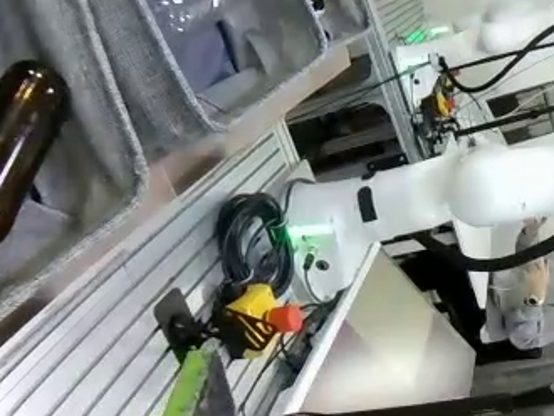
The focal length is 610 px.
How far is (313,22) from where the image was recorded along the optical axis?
0.673 metres

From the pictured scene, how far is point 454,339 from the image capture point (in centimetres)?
132.0

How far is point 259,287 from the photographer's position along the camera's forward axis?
83.8cm

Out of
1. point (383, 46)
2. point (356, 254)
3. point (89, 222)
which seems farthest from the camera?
point (383, 46)

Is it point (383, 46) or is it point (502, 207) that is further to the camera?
point (383, 46)

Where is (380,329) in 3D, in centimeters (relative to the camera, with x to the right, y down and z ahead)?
(19.0, 22.9, 111.4)

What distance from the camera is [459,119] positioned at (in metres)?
2.346

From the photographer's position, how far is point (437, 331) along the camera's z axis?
127.4 cm

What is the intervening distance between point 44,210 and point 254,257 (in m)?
0.507

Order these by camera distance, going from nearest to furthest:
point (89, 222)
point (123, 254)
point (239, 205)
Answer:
point (89, 222) → point (123, 254) → point (239, 205)

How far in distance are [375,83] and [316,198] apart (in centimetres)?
105.8

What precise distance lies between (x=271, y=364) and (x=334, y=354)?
0.416 ft

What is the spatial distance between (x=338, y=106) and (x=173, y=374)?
1.553 meters

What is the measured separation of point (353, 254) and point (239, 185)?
0.752ft

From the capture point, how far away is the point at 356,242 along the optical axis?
996mm

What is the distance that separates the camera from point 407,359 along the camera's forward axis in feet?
3.683

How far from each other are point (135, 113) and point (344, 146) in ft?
6.448

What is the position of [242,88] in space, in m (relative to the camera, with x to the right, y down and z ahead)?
(-0.039, -0.129, 0.650)

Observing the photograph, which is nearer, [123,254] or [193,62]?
[193,62]

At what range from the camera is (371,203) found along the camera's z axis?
0.949 metres

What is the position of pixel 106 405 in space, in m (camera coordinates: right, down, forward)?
(-0.185, 0.207, 0.610)

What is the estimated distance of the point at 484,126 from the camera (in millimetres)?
2479

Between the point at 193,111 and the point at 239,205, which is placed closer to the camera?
the point at 193,111
